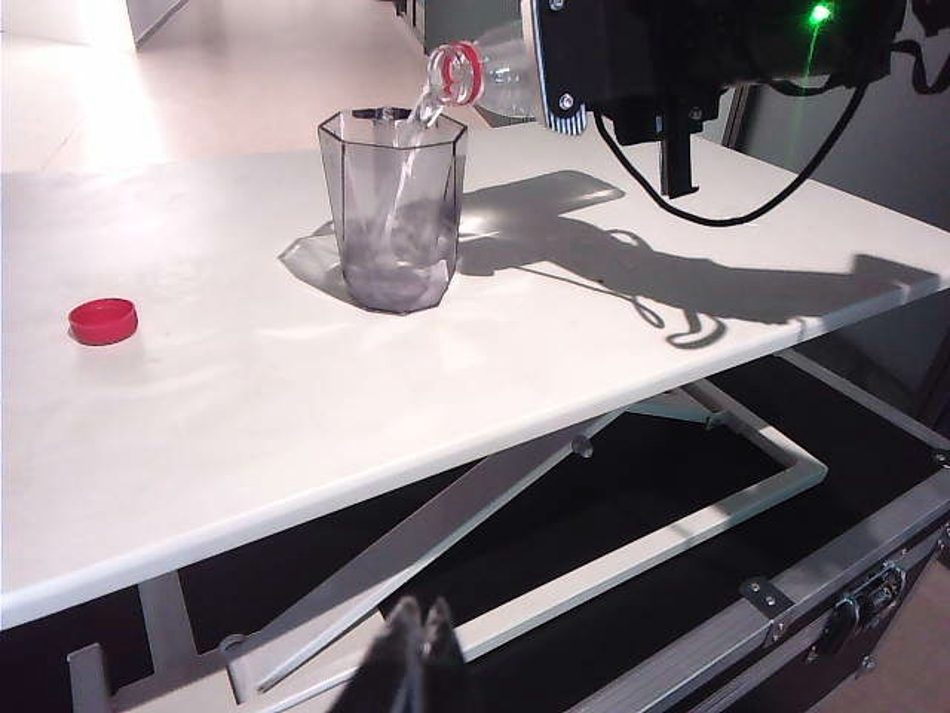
Width-wise, the mug comes in at 72 millimeters.
The small red cap is at a depth of 362 millimeters.
The overall length of the mug works out to 120 millimeters.
